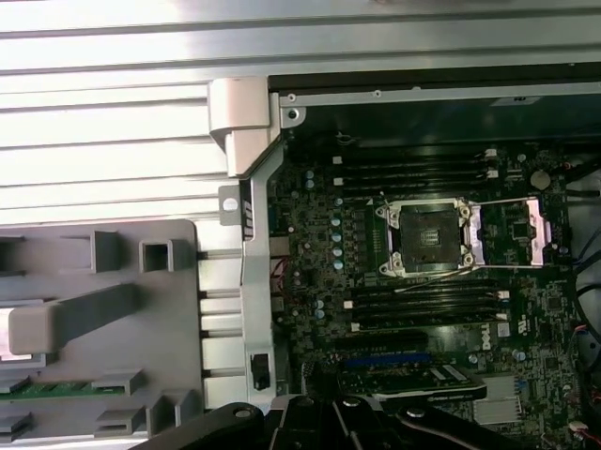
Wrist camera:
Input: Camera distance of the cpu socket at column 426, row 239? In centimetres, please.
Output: Roughly 36.1cm.
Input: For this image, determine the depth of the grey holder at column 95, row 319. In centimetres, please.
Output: Roughly 29.6cm.
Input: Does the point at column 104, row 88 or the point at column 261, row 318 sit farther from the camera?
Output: The point at column 104, row 88.
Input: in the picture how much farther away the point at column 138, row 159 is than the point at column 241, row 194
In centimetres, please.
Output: Roughly 15.3cm.
